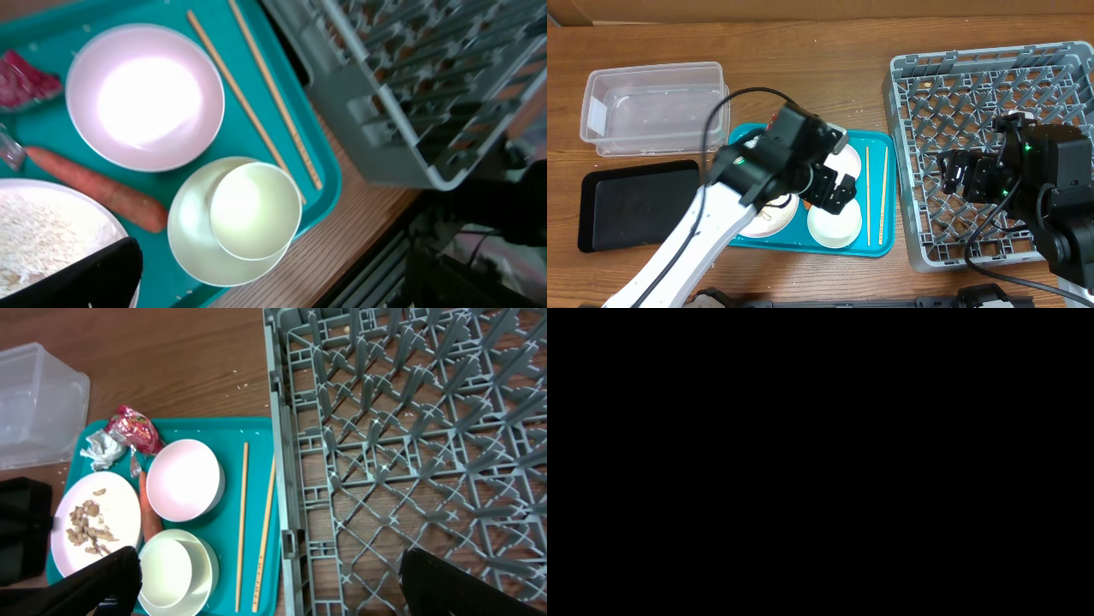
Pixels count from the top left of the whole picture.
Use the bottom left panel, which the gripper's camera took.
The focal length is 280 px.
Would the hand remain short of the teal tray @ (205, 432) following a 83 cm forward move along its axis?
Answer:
nope
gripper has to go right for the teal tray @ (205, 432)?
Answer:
nope
